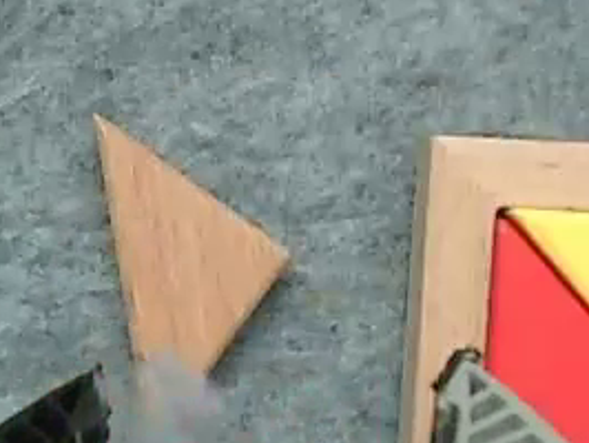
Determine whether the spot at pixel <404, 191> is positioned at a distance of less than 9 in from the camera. Yes
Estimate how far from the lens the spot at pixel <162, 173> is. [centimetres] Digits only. 14.7
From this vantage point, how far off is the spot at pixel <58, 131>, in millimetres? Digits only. 148
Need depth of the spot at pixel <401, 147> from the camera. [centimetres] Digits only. 15.2
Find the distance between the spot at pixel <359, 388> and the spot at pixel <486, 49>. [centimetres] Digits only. 5.4
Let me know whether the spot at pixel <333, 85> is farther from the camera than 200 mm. No
